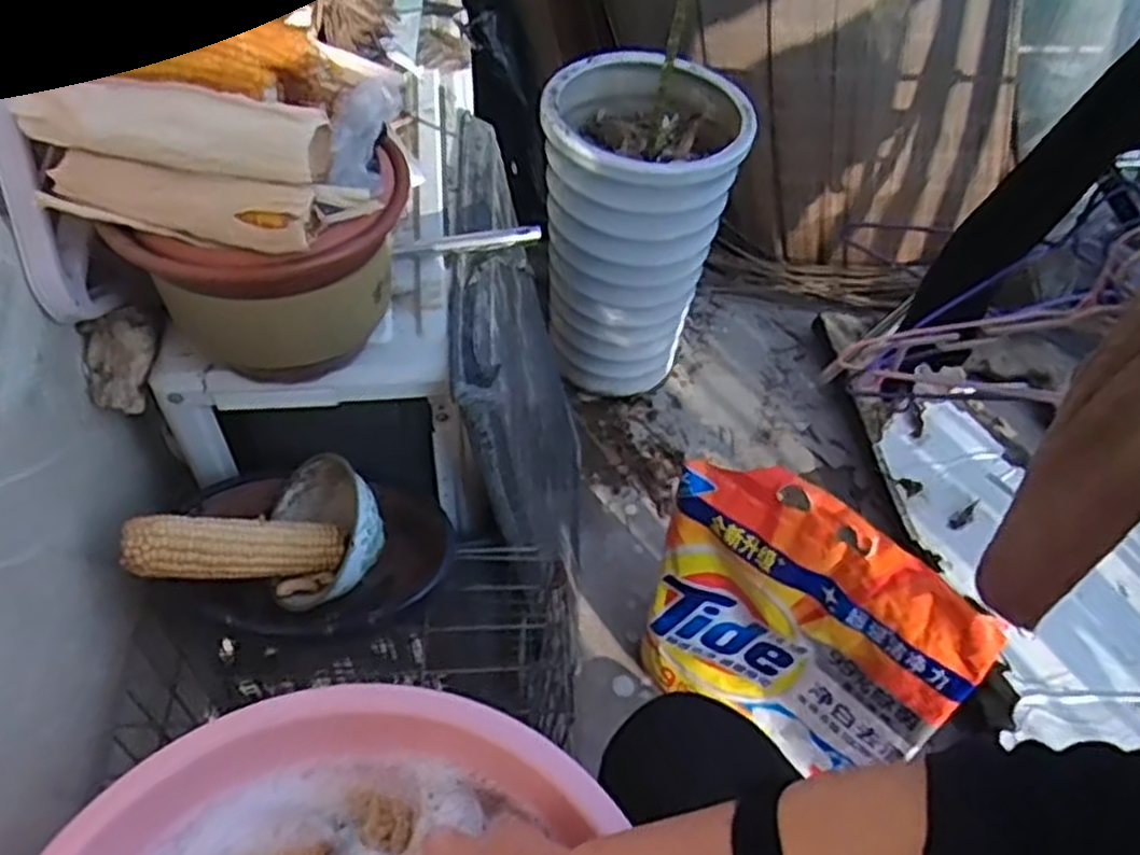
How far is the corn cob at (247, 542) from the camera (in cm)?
63.5
